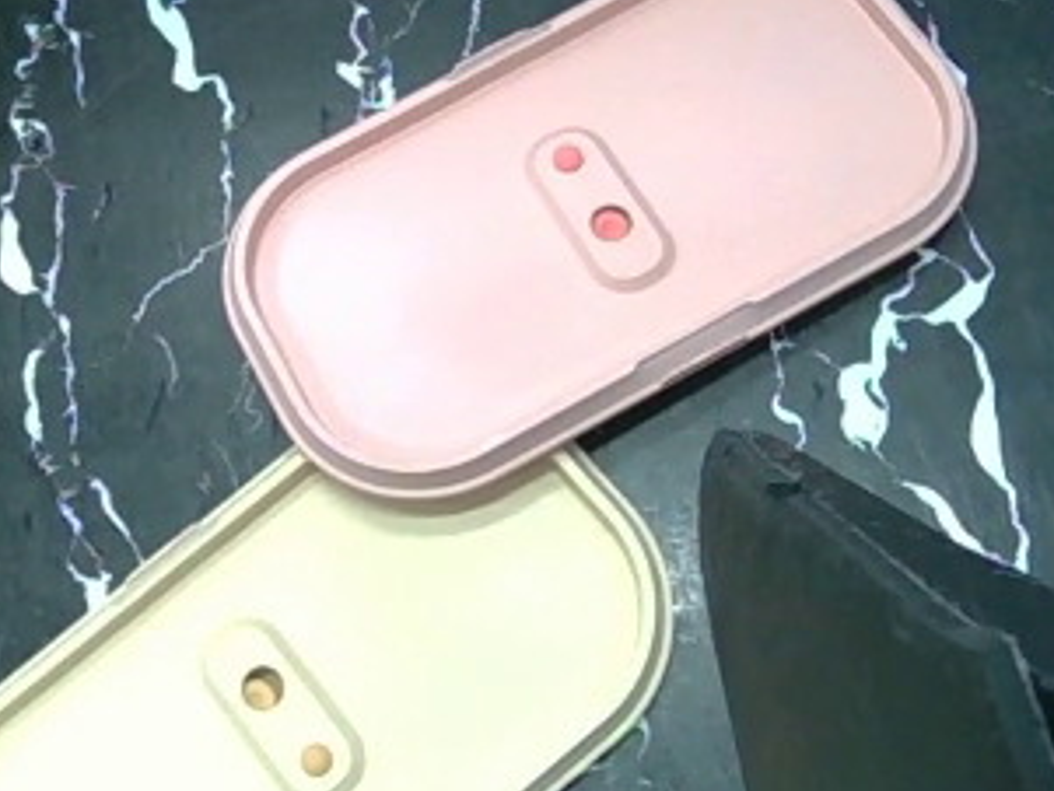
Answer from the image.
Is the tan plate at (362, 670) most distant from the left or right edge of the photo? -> right
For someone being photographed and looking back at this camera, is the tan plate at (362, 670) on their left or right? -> right
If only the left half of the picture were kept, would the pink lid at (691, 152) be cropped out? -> yes
